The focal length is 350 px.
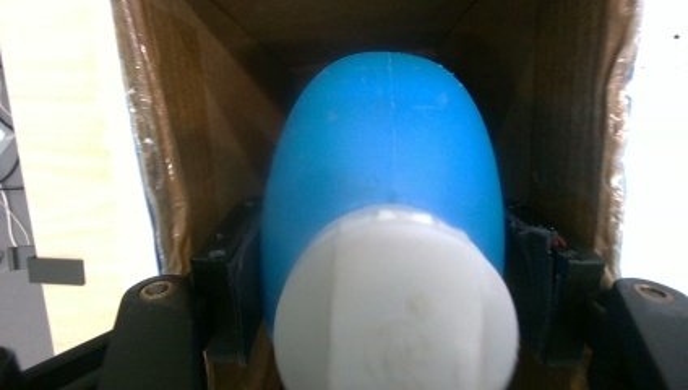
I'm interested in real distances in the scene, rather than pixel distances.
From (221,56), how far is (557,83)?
3.83 inches

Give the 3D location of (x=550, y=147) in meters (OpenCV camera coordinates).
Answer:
(0.055, -0.013, 0.093)

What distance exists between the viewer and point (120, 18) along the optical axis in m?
0.069

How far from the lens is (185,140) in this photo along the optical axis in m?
0.087

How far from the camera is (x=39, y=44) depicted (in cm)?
25.1

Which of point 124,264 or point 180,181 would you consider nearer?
point 180,181

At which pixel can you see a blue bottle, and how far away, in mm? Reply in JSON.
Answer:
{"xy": [380, 155], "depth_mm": 71}

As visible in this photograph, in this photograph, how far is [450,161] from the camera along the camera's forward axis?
73 millimetres

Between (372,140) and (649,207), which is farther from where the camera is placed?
(649,207)

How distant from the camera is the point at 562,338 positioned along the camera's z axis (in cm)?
7.0

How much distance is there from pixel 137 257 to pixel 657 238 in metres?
0.370

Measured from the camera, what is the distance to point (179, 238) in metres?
0.070

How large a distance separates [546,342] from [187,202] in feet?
0.263

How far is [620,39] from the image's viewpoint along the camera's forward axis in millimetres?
69

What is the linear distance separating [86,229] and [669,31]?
16.68 inches

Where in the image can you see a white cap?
[398, 309]

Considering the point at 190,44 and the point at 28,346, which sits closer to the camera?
the point at 190,44

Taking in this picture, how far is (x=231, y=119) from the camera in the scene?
4.61 inches

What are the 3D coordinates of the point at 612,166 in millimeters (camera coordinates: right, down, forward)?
(57, -6, 74)
